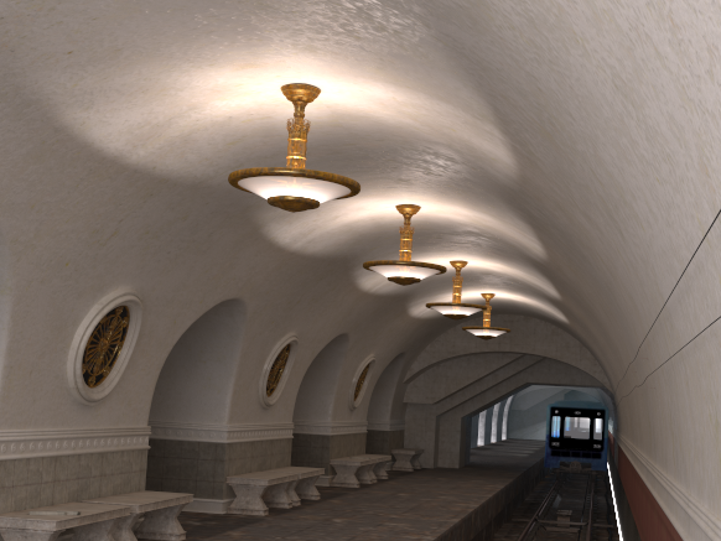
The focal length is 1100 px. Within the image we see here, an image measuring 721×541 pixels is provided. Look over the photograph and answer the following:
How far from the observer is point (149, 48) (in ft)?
24.6

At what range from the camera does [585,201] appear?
23.1 ft

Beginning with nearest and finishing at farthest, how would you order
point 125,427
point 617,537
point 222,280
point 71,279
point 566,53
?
point 566,53, point 71,279, point 125,427, point 222,280, point 617,537

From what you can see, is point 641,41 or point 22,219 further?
point 22,219

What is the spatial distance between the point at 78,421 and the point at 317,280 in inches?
219

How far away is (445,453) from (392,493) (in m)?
9.69

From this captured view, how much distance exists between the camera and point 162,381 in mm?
15522

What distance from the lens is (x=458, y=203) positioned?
1250 centimetres

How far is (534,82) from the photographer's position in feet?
17.8

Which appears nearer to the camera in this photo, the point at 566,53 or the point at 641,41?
the point at 641,41

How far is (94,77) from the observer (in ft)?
25.2

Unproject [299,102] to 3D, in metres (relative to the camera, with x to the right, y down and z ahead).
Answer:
(-0.46, -1.28, 8.50)

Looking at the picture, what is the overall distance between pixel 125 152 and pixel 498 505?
1495cm

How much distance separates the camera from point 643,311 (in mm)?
7153

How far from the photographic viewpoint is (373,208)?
13.3m

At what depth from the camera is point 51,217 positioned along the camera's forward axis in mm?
9092

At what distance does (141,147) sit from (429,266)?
455 centimetres

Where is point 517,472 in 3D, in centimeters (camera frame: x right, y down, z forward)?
(417, 537, 2885)

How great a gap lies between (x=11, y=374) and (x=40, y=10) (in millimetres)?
4056

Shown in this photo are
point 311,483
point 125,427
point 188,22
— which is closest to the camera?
point 188,22

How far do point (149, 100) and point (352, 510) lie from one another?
9.56 meters

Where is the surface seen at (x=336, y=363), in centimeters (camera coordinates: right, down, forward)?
(-45, 177, 2089)

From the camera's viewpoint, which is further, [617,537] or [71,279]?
[617,537]
